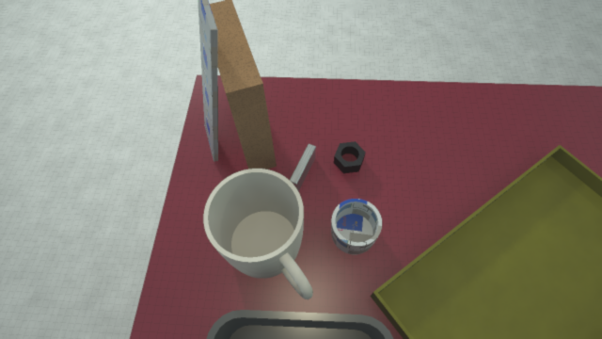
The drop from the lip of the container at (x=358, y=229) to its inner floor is 3.1 cm.
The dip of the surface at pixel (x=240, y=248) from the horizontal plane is 0°.
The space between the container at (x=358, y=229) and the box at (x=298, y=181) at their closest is 5.1 cm.
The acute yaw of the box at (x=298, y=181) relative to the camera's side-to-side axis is 66°.
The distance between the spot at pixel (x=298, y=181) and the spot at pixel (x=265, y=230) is 6.4 cm.
